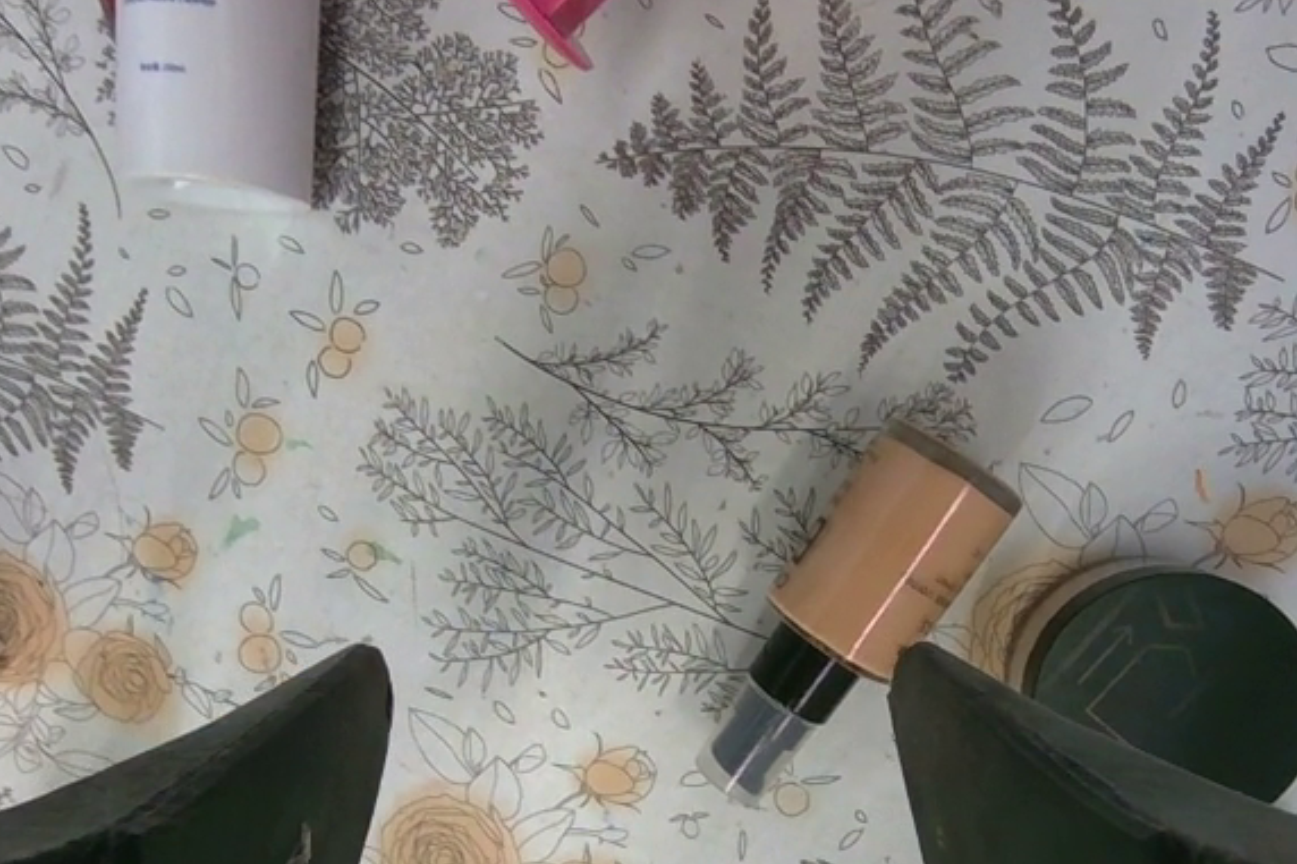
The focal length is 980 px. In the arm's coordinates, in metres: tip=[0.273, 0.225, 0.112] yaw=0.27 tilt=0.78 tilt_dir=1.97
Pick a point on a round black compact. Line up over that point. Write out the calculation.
Round black compact: pixel (1159, 651)
Where the gripper would land: (696, 571)
Offset right in the picture ≈ 0.105 m
Offset up in the picture ≈ -0.014 m
Picture right, in the arm's axes = (cos(yaw), sin(yaw)) = (cos(0.27), sin(0.27)) = (0.964, 0.267)
Picture up, in the arm's axes = (-sin(yaw), cos(yaw)) = (-0.267, 0.964)
Move = offset right × picture right + offset up × picture up = 0.105 × (0.964, 0.267) + (-0.014) × (-0.267, 0.964) = (0.105, 0.015) m
Target = tip + move = (0.273, 0.225) + (0.105, 0.015) = (0.378, 0.240) m
Distance to move = √(0.105² + 0.015²) = 0.106 m
Lined up before the move (within 0.02 m)? 0.106 ≥ 0.02, so no
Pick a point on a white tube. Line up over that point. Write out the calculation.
White tube: pixel (216, 46)
Where the gripper would land: (696, 571)
Offset right in the picture ≈ -0.101 m
Offset up in the picture ≈ 0.119 m
Picture right, in the arm's axes = (cos(yaw), sin(yaw)) = (cos(0.27), sin(0.27)) = (0.964, 0.267)
Picture up, in the arm's axes = (-sin(yaw), cos(yaw)) = (-0.267, 0.964)
Move = offset right × picture right + offset up × picture up = -0.101 × (0.964, 0.267) + 0.119 × (-0.267, 0.964) = (-0.129, 0.088) m
Target = tip + move = (0.273, 0.225) + (-0.129, 0.088) = (0.144, 0.313) m
Distance to move = √((-0.129)² + 0.088²) = 0.156 m
Lined up before the move (within 0.02 m)? 0.156 ≥ 0.02, so no
